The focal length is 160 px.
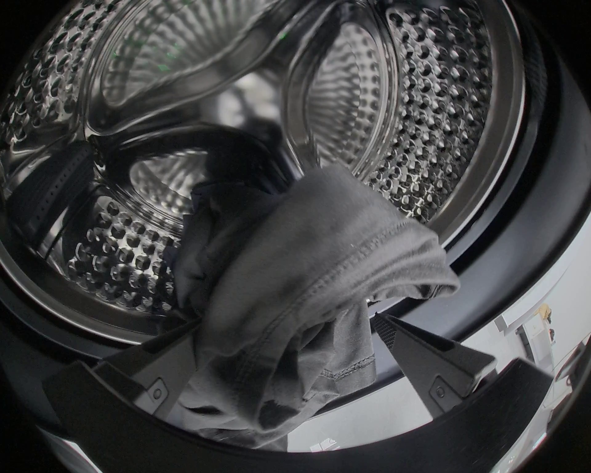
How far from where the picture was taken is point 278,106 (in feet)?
0.536

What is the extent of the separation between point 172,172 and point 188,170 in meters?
0.027

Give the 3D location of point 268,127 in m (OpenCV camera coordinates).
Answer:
(-0.033, -0.140, 0.183)

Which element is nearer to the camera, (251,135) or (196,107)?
(196,107)

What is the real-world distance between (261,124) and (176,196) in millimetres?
184

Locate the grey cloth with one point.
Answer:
[307, 258]

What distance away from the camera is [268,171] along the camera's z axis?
0.766ft

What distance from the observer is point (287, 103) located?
0.537 feet

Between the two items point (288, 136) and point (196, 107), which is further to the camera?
point (288, 136)

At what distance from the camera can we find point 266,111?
16.6 cm

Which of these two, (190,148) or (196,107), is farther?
(190,148)

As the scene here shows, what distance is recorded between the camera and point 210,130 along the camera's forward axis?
0.165m

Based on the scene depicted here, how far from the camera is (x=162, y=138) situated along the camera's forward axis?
0.153 meters

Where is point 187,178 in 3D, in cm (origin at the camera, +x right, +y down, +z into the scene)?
(-17.0, -9.1, 21.8)

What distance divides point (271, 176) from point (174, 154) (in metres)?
0.148

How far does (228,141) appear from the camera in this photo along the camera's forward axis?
186 millimetres

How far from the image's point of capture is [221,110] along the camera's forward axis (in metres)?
0.149

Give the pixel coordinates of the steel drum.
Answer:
(431, 92)

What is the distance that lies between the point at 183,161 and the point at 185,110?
78mm
